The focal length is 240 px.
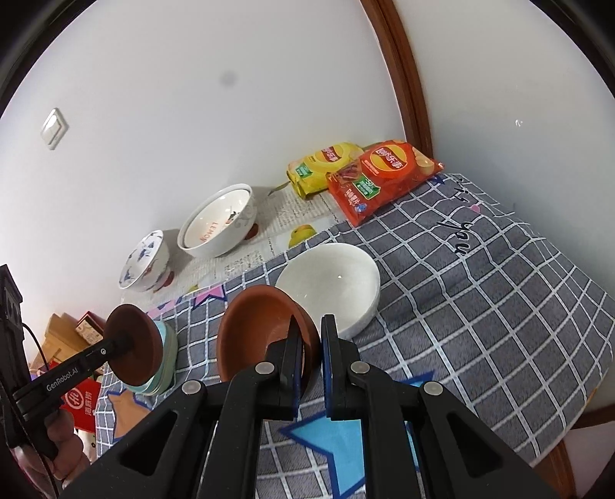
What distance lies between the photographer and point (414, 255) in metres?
0.30

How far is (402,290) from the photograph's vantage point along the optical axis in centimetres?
26.8

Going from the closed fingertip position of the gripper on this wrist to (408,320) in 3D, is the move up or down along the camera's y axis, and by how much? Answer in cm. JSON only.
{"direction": "down", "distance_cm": 3.1}

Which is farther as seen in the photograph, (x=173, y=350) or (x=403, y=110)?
(x=403, y=110)

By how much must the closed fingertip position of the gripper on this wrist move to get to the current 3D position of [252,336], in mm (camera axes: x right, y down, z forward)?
(-36, 8, 3)

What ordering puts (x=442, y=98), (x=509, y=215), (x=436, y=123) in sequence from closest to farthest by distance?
(x=509, y=215) < (x=442, y=98) < (x=436, y=123)

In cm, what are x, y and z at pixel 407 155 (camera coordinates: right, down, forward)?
(16.5, -18.4, 35.7)

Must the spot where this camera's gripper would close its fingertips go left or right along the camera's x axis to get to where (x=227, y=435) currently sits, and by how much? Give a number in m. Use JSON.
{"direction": "left", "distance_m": 0.023}

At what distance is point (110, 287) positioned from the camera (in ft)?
1.95

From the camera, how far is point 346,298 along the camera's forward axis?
0.29 m

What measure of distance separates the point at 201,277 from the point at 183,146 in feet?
1.01

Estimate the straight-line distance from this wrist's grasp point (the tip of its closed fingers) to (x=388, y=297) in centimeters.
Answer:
17.3

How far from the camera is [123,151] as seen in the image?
383 mm

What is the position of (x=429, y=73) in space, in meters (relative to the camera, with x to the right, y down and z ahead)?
(0.265, -0.426, 0.358)

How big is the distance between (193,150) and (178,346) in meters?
0.42

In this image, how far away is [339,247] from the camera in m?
0.29

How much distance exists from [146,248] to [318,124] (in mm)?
558

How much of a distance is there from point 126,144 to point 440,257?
0.67 m

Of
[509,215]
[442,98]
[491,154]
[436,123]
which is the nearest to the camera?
[509,215]

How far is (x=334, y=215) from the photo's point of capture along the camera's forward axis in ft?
1.34

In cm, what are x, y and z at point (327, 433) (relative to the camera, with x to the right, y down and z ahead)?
(1.6, 18.3, 20.3)

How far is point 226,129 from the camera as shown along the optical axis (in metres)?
0.45

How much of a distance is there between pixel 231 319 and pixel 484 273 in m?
0.29

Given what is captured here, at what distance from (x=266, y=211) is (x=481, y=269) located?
432 millimetres

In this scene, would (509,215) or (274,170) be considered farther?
(274,170)

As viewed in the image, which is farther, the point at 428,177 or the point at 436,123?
the point at 436,123

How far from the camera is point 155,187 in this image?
1.563 ft
